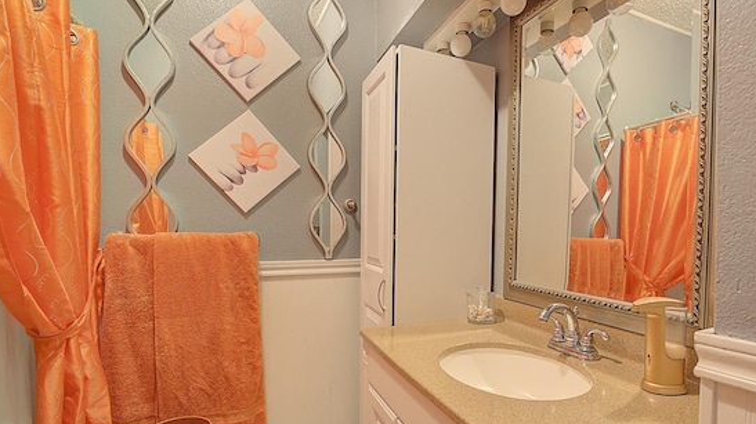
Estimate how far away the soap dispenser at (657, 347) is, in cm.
71.9
